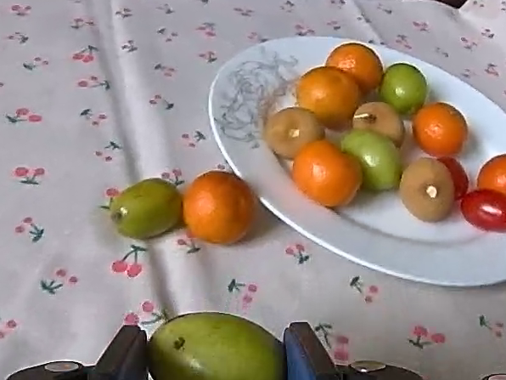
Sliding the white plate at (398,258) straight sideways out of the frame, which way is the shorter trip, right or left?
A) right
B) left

A

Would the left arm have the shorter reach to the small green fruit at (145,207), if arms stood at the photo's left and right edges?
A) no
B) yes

B

